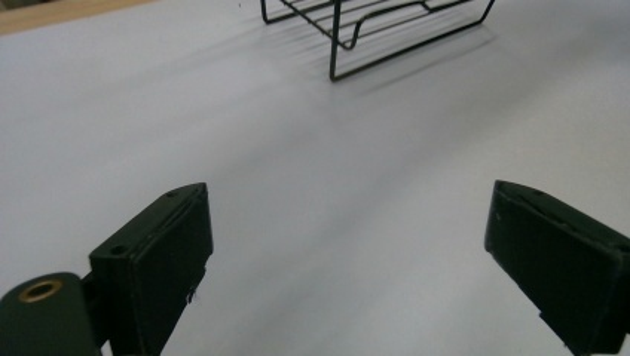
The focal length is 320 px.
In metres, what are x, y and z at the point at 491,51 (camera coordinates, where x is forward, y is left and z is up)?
(0.298, -0.163, 0.118)

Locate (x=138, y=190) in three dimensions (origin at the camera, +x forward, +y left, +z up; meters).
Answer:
(0.188, 0.103, -0.007)

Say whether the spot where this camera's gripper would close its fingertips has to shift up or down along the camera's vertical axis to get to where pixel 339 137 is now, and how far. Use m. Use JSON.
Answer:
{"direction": "up", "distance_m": 0.036}

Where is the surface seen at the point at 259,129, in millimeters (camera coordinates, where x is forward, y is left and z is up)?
(222, 39, 33)

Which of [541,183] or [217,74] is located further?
[217,74]

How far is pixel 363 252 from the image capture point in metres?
0.17

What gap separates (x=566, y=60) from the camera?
0.29 meters

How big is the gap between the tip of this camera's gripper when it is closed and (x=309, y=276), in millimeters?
66

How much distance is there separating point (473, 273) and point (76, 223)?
0.700ft

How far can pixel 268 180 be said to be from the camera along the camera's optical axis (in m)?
0.20

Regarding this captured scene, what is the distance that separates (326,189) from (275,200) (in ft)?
0.10

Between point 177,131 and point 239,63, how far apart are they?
0.285 feet

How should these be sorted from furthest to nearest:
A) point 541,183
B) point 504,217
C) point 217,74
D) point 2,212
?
point 217,74 > point 541,183 > point 2,212 > point 504,217

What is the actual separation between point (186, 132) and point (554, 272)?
20.9 cm

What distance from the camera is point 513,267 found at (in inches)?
3.30

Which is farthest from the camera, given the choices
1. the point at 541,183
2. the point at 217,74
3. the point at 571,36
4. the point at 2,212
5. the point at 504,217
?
the point at 571,36

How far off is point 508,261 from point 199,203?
0.273 ft

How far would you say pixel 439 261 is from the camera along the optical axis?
170 mm

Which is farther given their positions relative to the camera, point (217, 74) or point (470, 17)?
point (470, 17)

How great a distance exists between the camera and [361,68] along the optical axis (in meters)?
0.27

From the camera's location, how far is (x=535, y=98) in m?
0.26

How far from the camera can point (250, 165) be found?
203mm

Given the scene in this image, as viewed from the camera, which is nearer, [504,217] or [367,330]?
[504,217]

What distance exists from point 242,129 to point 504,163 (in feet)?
0.58

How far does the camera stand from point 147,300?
0.208 ft

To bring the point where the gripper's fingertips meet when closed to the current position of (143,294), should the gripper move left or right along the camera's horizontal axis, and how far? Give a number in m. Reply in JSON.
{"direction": "left", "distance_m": 0.043}

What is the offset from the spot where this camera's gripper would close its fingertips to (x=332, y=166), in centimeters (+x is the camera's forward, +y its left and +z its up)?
(9.2, -0.1, 1.5)
